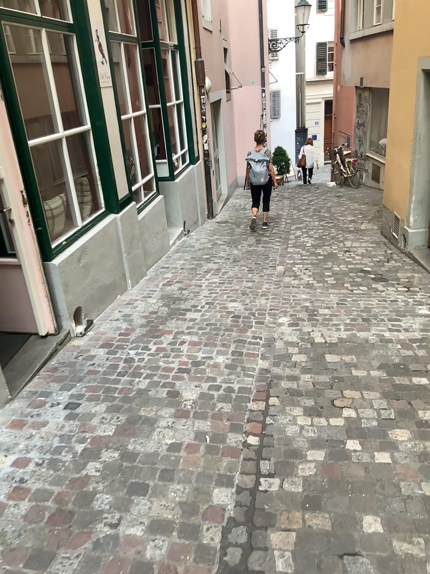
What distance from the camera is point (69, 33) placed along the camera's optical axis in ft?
12.7

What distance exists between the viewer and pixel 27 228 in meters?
3.24

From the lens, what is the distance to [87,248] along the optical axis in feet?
12.6

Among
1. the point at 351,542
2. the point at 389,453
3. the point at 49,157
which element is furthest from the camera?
the point at 49,157

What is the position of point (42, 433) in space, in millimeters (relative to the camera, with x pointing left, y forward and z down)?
(899, 2500, 796)

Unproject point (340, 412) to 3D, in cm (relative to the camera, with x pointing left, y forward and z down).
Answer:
(-69, 262, 72)

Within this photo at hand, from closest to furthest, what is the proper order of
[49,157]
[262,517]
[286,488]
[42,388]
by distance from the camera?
[262,517] → [286,488] → [42,388] → [49,157]

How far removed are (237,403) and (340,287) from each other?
7.62 feet

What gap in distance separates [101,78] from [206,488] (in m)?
3.66

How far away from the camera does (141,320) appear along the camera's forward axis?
157 inches

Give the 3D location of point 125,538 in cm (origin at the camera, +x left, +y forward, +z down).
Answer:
(34, 184, 99)

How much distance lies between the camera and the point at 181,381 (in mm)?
3033

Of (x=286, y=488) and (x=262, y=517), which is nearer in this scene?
(x=262, y=517)

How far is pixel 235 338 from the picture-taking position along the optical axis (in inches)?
144

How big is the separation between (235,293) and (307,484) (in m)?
2.62

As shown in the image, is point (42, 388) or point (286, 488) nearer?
point (286, 488)

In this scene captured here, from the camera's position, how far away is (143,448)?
93.4 inches

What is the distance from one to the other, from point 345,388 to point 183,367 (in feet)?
3.44

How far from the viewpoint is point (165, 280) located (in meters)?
4.99

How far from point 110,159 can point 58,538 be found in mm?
3447

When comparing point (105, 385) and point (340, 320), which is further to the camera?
point (340, 320)

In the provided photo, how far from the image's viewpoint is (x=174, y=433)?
2500 mm

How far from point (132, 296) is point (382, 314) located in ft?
7.47
